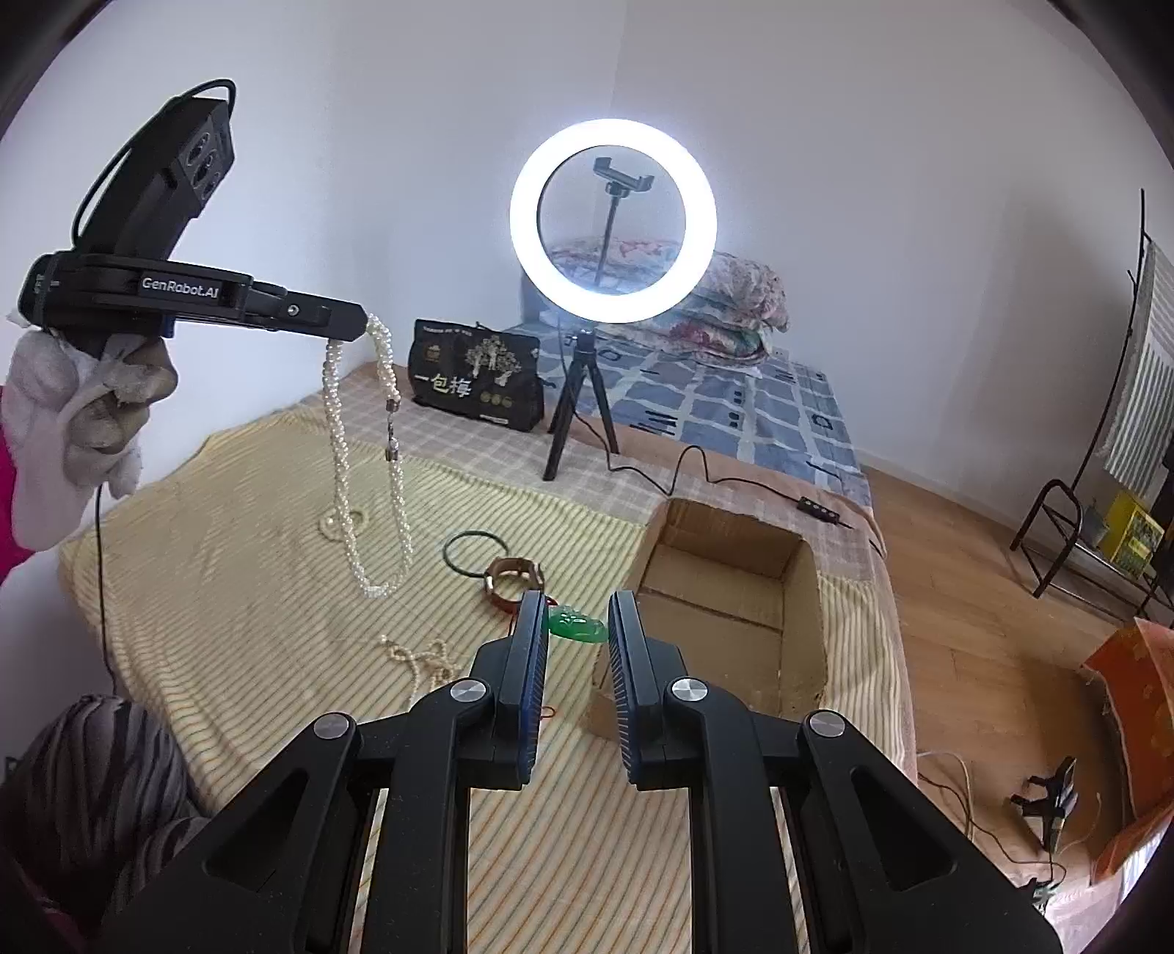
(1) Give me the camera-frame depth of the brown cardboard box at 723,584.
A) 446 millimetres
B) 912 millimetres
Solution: A
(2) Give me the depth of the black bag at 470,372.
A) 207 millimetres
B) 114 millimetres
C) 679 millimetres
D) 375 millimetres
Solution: C
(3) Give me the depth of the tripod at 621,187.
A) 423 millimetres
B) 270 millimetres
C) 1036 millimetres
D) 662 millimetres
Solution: A
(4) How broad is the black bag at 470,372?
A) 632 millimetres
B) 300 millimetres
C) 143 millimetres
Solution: C
